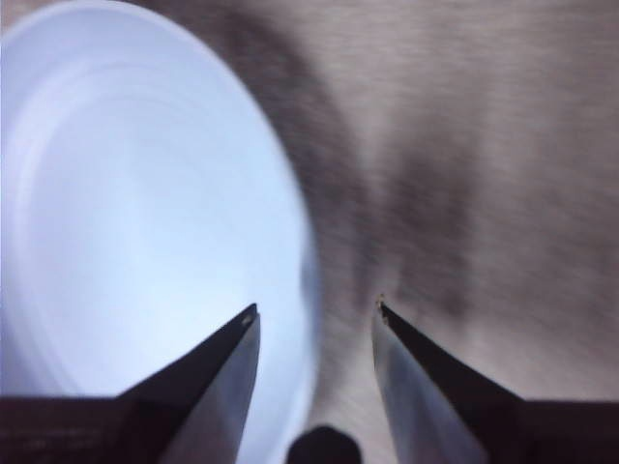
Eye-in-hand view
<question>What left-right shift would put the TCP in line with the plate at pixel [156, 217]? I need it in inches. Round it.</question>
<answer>3 in to the left</answer>
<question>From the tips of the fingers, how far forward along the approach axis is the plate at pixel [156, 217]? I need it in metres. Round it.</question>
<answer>approximately 0.07 m</answer>
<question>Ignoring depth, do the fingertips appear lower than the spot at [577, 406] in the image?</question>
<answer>no</answer>
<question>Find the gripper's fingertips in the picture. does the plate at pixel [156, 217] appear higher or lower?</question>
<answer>higher</answer>
